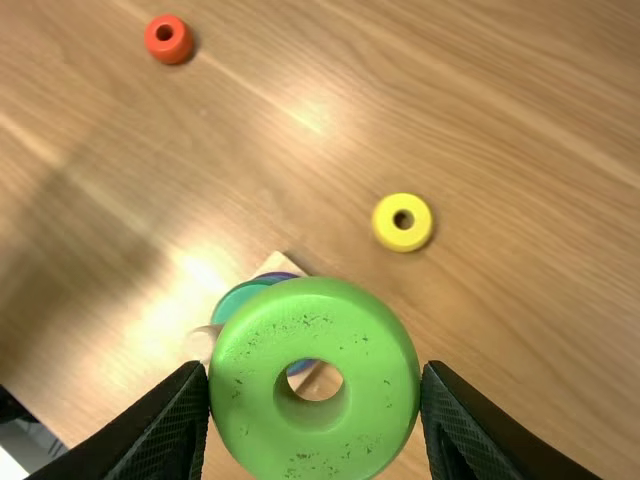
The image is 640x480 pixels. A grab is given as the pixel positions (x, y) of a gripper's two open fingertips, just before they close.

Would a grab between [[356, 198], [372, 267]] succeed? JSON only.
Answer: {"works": false, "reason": "slips"}

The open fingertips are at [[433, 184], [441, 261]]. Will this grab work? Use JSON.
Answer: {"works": false, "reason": "slips"}

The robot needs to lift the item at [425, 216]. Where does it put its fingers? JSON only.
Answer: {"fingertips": [[366, 202], [435, 249]]}

